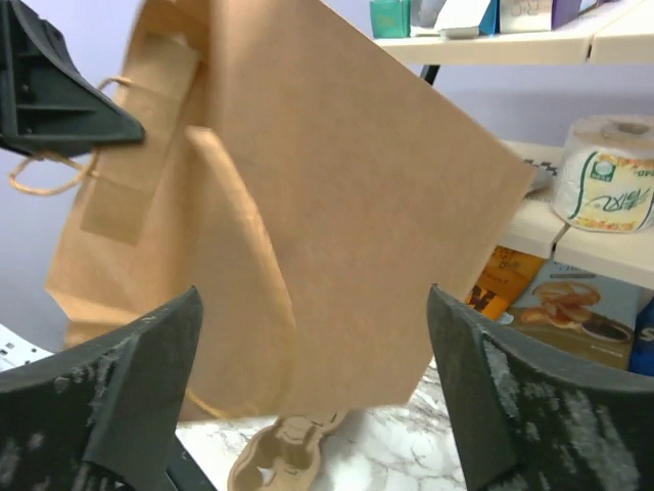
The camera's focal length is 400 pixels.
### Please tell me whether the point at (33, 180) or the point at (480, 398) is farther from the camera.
point at (33, 180)

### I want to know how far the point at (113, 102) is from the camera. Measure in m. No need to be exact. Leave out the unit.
0.29

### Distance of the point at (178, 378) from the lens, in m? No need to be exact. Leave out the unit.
0.13

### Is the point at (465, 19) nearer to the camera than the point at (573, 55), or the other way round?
point at (573, 55)

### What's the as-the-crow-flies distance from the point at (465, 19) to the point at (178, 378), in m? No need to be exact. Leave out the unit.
0.39

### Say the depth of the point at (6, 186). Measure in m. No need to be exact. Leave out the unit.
0.66

